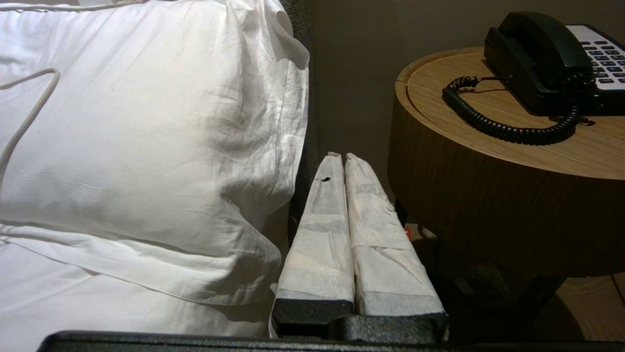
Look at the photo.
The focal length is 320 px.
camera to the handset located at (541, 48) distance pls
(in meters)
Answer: About 0.418 meters.
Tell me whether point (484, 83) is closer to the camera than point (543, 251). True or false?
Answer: False.
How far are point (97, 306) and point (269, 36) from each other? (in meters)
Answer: About 0.365 meters.
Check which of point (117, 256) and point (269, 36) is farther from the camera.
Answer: Point (269, 36).
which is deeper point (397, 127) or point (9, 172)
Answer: Point (397, 127).
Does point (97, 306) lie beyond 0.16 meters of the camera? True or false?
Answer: True.
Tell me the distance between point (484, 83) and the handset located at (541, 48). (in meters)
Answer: About 0.087 meters.
